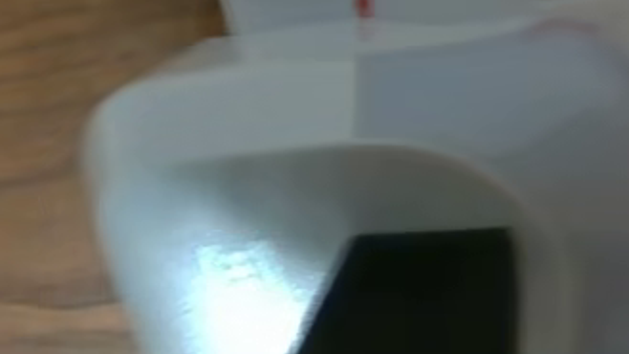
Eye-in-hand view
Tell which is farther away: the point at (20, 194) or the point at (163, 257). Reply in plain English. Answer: Seen from the camera, of the point at (20, 194) and the point at (163, 257) the further one is the point at (20, 194).
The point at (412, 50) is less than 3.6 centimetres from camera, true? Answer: No
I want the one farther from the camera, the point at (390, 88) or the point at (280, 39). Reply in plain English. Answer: Between the point at (390, 88) and the point at (280, 39), the greater distance from the camera belongs to the point at (280, 39).
